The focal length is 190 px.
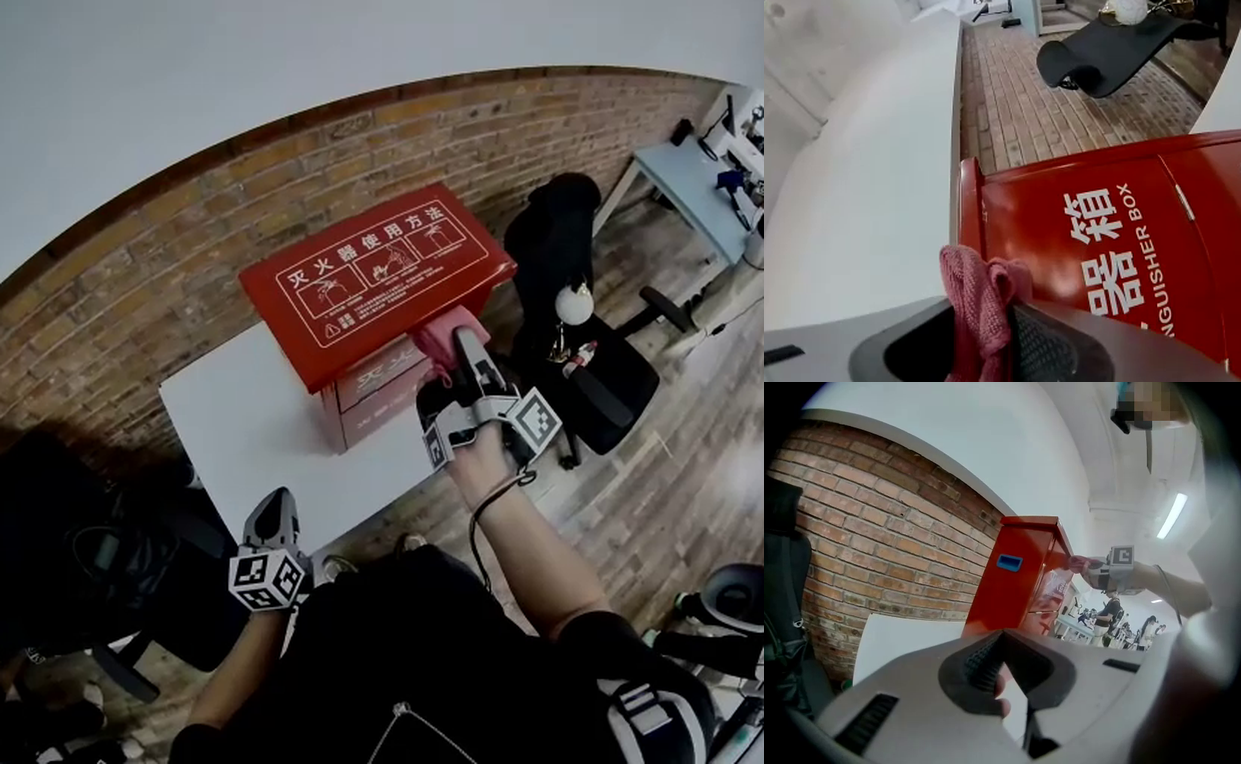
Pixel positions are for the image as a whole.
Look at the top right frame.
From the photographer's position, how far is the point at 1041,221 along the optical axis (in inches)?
6.16

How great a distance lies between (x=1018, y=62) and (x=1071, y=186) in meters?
1.378

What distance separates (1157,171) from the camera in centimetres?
16.1

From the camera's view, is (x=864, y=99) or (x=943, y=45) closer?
(x=864, y=99)

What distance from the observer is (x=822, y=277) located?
483 millimetres

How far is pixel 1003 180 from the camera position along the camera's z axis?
7.30 inches

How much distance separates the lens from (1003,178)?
0.187 m

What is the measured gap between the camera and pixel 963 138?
2.882 ft

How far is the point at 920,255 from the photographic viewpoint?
0.473m

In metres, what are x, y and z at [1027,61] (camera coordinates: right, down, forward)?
(0.186, -0.918, 1.190)

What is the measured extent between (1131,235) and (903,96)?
50.62 inches

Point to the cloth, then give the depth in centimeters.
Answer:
(979,299), 8.9 centimeters

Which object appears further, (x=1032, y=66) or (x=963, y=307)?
(x=1032, y=66)

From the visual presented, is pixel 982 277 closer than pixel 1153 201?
Yes

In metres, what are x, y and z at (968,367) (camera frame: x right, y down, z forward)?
(-0.016, 0.093, 0.074)

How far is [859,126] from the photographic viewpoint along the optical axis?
97.0 centimetres

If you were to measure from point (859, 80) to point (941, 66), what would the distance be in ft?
4.105

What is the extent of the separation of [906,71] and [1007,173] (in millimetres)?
1599
